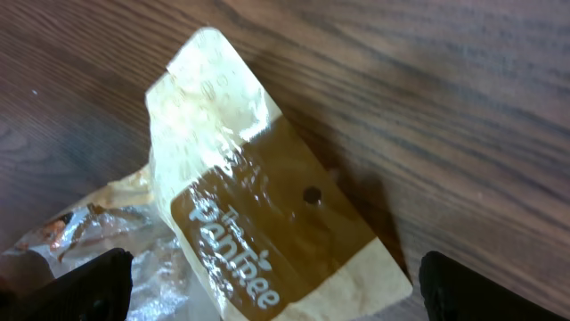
> Check whether the packet seen at 291,261 sits less than 4 centimetres away from the jaw tips.
Yes
